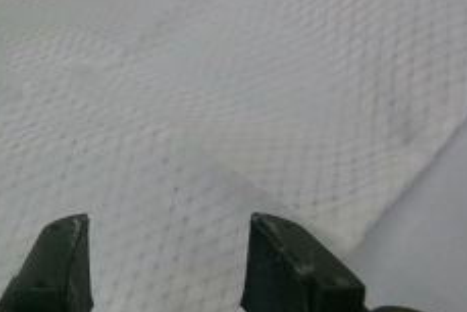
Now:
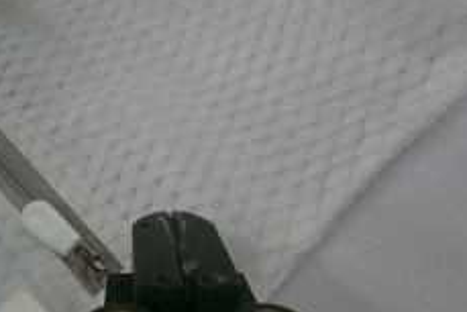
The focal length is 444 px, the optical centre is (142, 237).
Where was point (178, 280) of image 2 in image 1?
on the gripper
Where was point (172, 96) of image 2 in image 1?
hidden
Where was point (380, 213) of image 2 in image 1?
out of view
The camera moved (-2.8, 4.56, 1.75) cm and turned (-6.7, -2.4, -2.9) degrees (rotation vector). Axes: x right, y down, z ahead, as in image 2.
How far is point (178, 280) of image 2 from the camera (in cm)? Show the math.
In image 1: it moves with the camera, so can't triangulate
Estimated depth: about 7.8 cm
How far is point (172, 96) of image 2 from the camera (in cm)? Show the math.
In image 1: hidden, so can't triangulate
Estimated depth: about 15.1 cm
